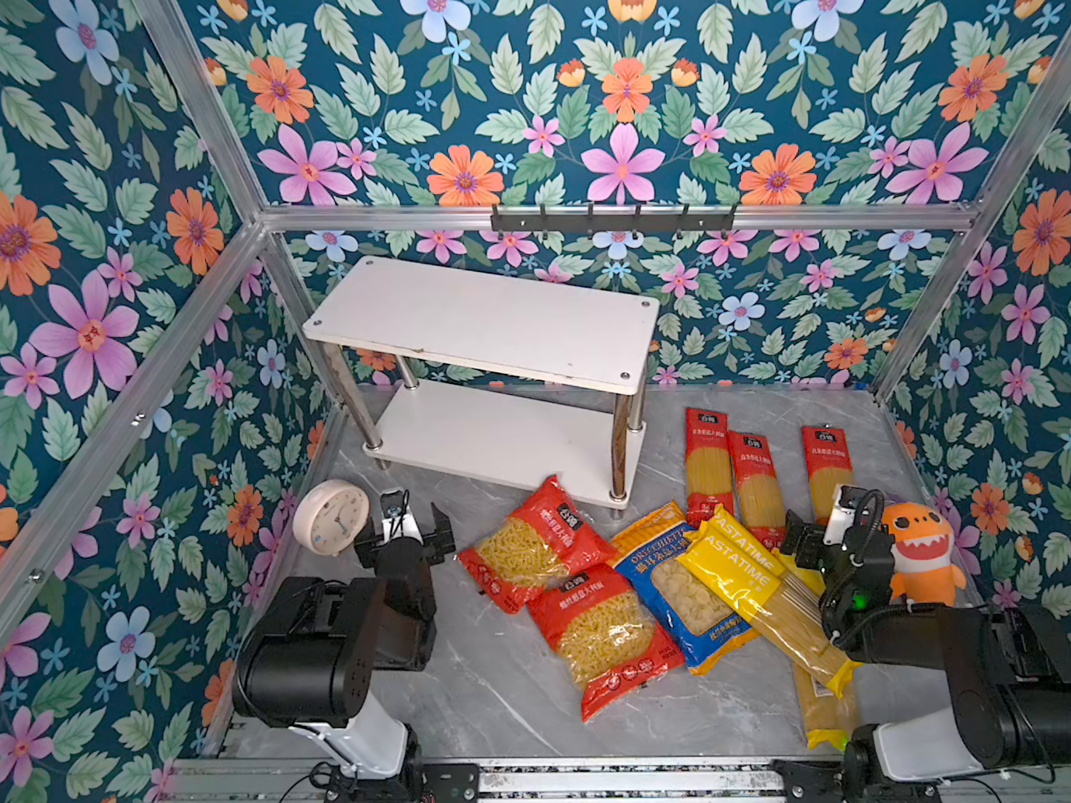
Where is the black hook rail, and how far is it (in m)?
(544, 221), 0.939 m
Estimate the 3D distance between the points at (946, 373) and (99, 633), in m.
1.366
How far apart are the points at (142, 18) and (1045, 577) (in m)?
1.459
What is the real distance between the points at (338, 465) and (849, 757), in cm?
97.0
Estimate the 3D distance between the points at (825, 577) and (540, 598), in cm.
42.6
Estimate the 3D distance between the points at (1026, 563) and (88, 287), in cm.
133.7
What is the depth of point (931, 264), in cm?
103.2
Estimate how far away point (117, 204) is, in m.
0.696
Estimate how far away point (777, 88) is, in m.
0.804
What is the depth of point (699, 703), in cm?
83.5
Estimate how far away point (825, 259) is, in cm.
102.9
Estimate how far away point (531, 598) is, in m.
0.901
